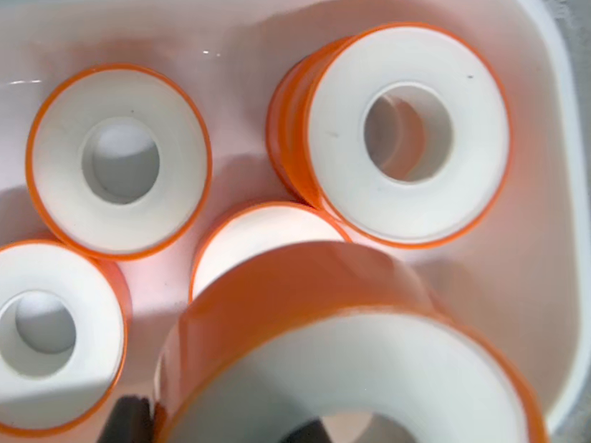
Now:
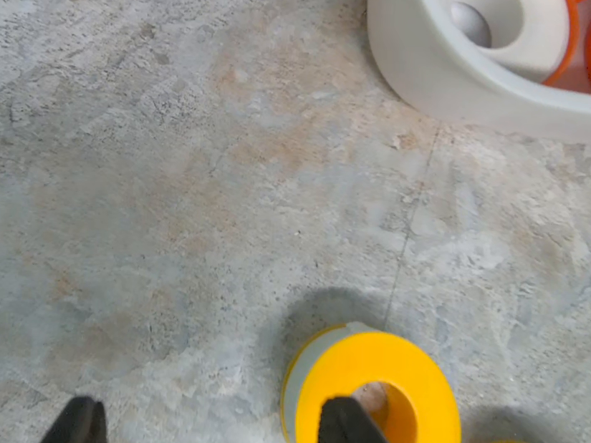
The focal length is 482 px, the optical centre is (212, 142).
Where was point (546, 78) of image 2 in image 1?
[117, 382]
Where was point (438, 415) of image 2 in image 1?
out of view
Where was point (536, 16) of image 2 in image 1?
[96, 322]
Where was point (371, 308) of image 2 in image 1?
out of view
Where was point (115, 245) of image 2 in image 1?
out of view
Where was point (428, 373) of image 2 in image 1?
out of view
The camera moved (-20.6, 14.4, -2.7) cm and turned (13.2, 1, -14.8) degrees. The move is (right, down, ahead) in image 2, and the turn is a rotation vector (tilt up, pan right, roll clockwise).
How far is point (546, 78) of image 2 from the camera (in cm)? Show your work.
In image 1: (117, 382)
Lens distortion: small, but non-square pixels can throw off triangulation
Depth by eye ≈ 19.6 cm
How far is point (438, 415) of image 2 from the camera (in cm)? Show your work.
In image 1: out of view, so can't triangulate
Depth by eye ≈ 17.3 cm
